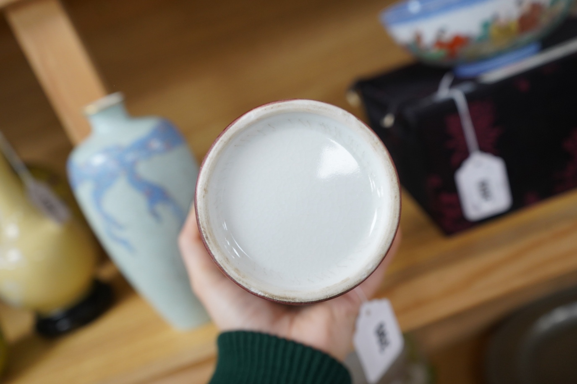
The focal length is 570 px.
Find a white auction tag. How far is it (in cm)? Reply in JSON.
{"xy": [483, 186], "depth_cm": 41.1}
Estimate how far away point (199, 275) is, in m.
0.33
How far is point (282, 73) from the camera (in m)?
0.53
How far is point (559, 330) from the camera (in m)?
0.52
